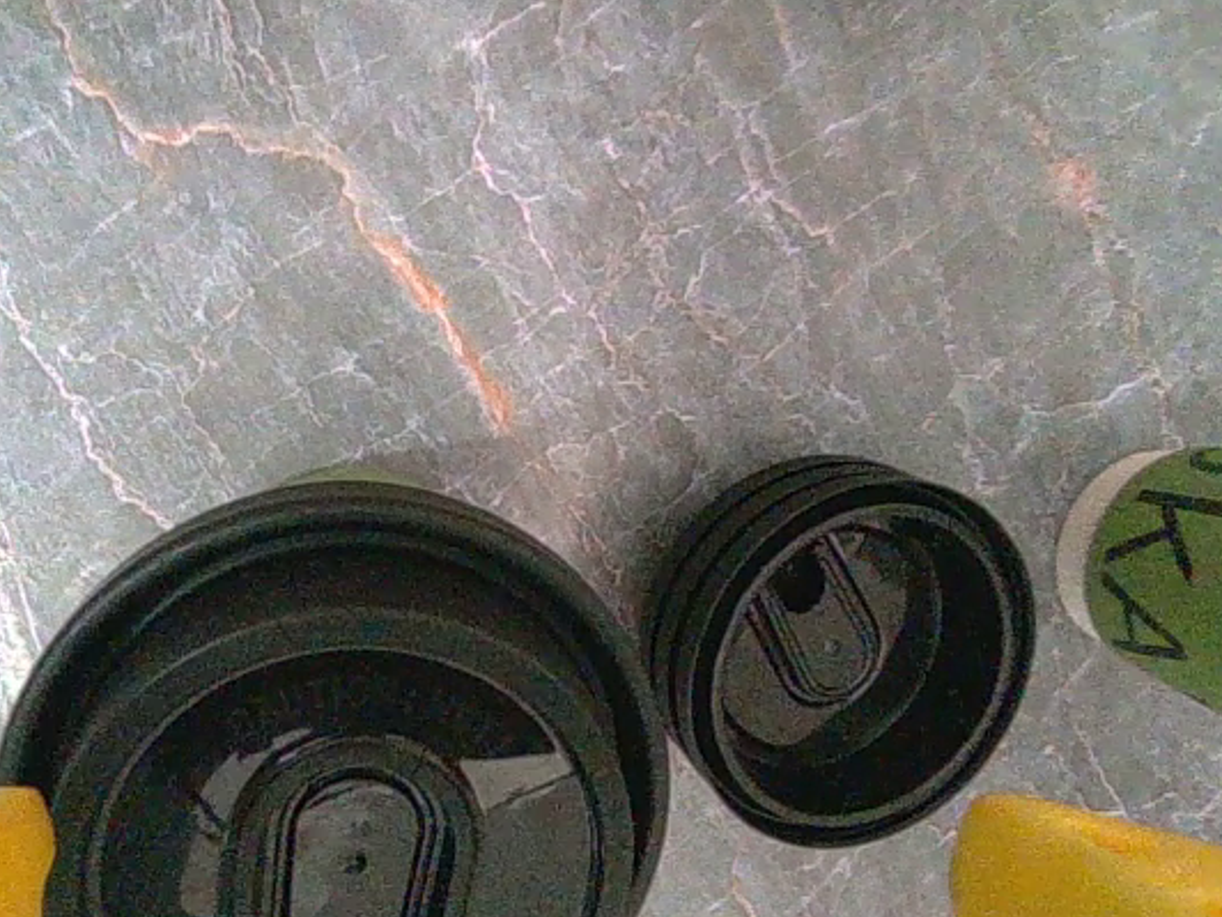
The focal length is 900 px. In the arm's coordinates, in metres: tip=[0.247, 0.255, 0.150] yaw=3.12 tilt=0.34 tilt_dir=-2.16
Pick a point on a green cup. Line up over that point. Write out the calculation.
Green cup: at (1156, 580)
Going straight down, the gripper lands at: (483, 769)
Gap right in the picture ≈ 0.187 m
Gap up in the picture ≈ -0.008 m, after correcting for the viewing angle (in raw pixels, the point is above the landing spot)
Picture right, in the arm's axes = (cos(yaw), sin(yaw)) = (cos(3.12), sin(3.12)) = (-1.000, 0.022)
Picture up, in the arm's axes = (-sin(yaw), cos(yaw)) = (-0.022, -1.000)
Move = gap right * picture right + gap up * picture up = 0.187 * (-1.000, 0.022) + (-0.008) * (-0.022, -1.000) = (-0.187, 0.012) m
New position = tip + move = (0.247, 0.255) + (-0.187, 0.012) = (0.060, 0.267) m
Length of the move = sqrt((-0.187)^2 + 0.012^2) = 0.187 m
Lined up already (within 0.02 m)? 0.187 >= 0.02, so no
